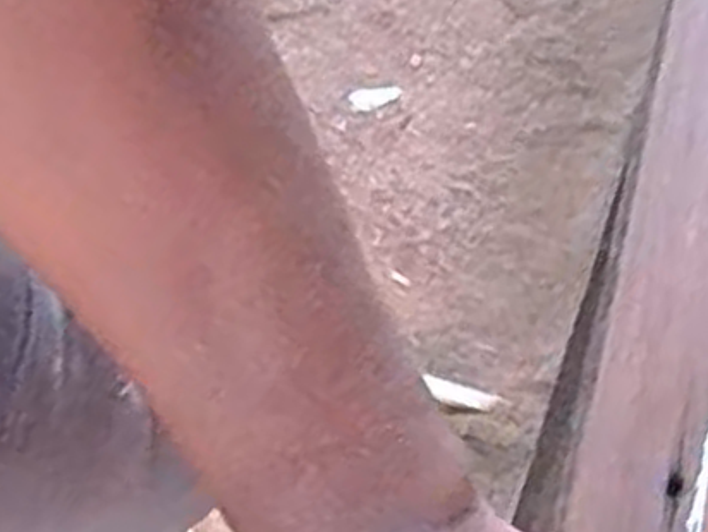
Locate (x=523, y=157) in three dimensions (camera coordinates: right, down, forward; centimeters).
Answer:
(17.9, -11.5, 128.9)

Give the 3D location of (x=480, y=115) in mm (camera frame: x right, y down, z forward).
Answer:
(137, -162, 1328)

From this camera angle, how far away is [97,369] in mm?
554

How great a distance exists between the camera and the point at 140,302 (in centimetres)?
32.3

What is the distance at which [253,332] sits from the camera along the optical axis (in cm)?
32.4

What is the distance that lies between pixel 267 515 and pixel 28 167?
4.22 inches

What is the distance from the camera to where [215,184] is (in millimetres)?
315

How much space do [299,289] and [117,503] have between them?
0.41 m

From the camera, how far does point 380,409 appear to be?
1.080ft

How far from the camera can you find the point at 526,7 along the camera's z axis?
1.37 meters

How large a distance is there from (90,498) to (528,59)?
0.82 m

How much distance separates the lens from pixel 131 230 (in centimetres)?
31.8

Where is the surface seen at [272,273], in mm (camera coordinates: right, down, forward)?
(-20, 2, 321)

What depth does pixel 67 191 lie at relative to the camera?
0.31 metres

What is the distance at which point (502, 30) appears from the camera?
136.6 cm

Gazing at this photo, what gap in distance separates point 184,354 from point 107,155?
0.05 metres

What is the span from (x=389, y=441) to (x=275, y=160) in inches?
3.16
